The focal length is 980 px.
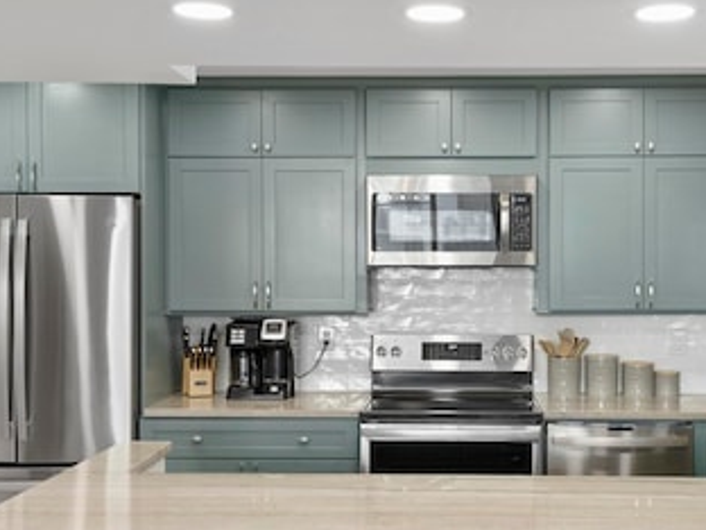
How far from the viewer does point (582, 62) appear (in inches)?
96.5

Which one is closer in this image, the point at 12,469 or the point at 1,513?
the point at 1,513

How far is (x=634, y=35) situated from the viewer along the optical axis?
2184 millimetres

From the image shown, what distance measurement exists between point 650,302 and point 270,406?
1.73 meters

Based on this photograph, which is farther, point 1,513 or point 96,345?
point 96,345

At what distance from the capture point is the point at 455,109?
4341mm

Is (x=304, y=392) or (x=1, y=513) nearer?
(x=1, y=513)

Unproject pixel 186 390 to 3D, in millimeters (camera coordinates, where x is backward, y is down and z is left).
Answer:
(-4466, 567, 737)

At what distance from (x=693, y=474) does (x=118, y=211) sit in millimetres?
2600

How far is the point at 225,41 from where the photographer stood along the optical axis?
7.80ft

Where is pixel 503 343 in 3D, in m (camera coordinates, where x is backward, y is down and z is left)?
(-4.35, 0.35, -0.68)

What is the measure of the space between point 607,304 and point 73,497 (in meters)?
2.59

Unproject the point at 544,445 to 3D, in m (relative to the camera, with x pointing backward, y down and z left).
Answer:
(-3.96, 0.75, -0.79)

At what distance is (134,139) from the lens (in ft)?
13.8

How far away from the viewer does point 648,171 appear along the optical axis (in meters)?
4.24

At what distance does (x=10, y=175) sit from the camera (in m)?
4.22

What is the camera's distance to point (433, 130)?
4.34 m

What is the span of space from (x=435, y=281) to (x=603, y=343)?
85 centimetres

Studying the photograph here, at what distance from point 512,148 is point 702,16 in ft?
7.47

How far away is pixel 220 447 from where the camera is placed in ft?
13.4

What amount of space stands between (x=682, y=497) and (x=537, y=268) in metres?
2.09
